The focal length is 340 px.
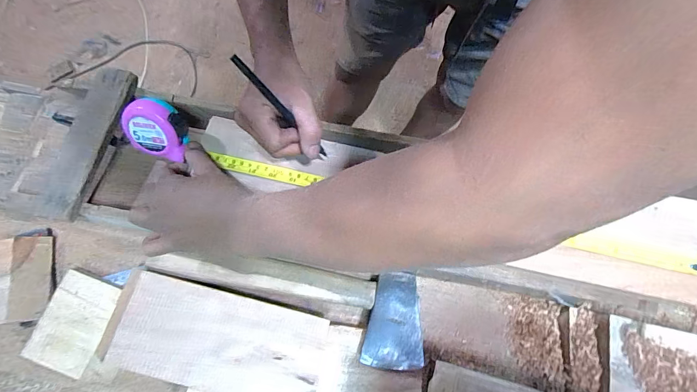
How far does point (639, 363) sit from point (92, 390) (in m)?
0.663

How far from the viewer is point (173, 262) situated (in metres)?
0.419

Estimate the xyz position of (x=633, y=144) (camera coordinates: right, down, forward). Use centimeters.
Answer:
(9.0, -1.6, 10.8)

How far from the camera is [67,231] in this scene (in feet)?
1.508

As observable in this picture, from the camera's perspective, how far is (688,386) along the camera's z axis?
0.389 m

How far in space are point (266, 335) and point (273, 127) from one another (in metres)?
0.235

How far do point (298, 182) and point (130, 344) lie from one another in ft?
0.858

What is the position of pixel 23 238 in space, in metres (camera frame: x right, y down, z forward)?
(-0.417, 0.054, 0.428)

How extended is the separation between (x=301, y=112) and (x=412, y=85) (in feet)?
3.290

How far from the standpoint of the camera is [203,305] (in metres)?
0.392

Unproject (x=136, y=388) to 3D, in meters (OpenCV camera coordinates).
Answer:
(-0.264, 0.240, 0.413)

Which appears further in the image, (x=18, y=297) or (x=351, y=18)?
(x=351, y=18)

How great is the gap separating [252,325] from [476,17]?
520 mm

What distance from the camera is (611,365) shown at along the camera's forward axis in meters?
0.394

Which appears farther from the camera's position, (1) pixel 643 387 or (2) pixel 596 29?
(1) pixel 643 387

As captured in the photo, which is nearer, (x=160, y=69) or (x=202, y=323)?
(x=202, y=323)

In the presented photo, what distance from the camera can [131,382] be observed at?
41.4 cm

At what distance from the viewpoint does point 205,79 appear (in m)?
1.248

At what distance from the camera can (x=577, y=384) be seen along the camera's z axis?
1.337 feet

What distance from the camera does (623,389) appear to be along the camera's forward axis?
1.266 ft

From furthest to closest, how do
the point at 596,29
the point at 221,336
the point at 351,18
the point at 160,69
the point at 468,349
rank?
the point at 160,69 → the point at 351,18 → the point at 468,349 → the point at 221,336 → the point at 596,29

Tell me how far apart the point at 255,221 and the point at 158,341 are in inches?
8.53

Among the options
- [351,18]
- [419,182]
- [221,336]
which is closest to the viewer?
[419,182]
